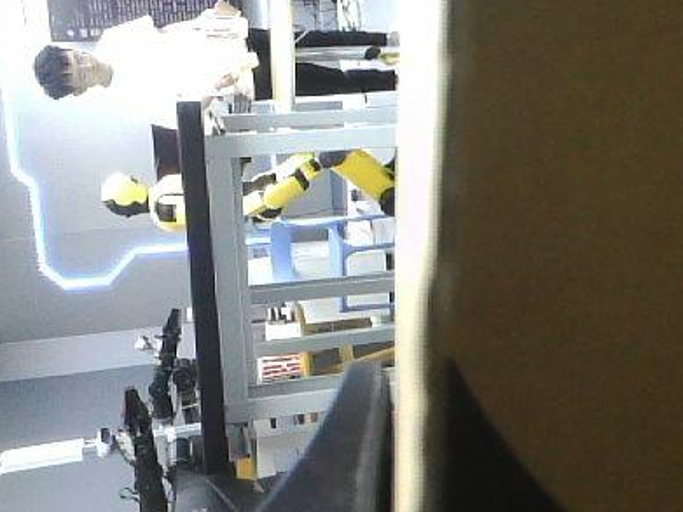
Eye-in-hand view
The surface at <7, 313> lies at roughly 570.0 cm from the camera.
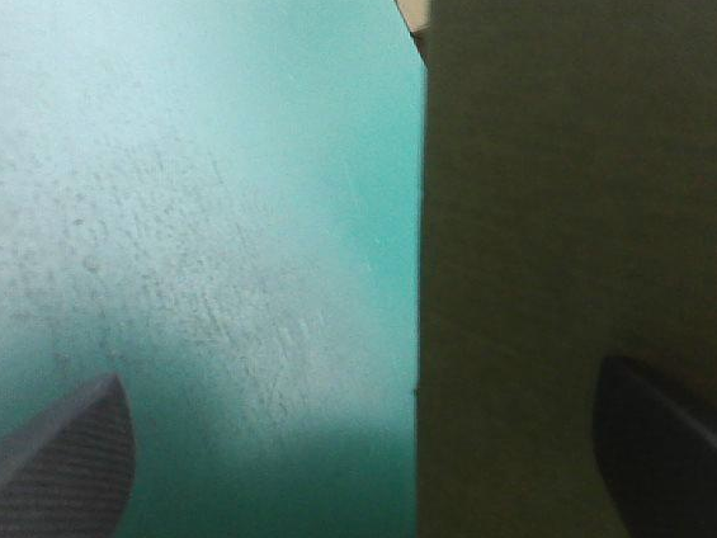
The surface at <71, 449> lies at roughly 9.8 cm from the camera.
